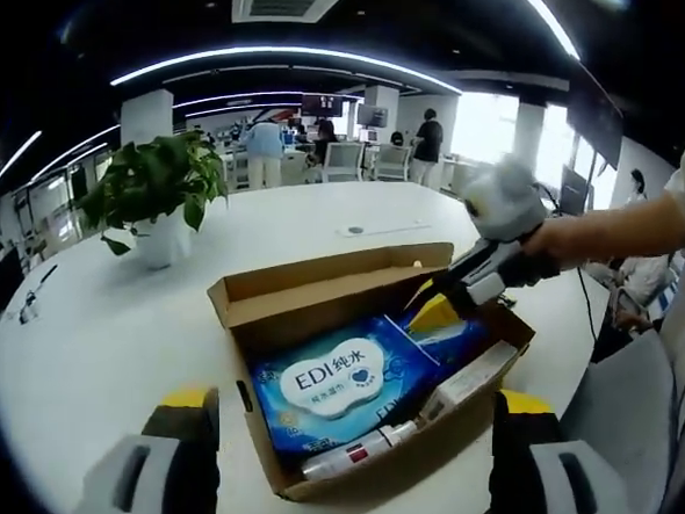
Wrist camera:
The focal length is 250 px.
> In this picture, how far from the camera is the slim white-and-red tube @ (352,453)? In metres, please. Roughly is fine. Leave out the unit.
0.15
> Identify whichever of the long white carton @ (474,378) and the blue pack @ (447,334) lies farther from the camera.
blue pack
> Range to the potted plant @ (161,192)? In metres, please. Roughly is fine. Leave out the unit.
0.36
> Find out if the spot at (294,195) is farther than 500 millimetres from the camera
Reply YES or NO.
YES.
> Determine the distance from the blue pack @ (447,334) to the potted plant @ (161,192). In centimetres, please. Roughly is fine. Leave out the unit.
52
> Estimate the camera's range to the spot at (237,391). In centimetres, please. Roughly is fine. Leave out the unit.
23
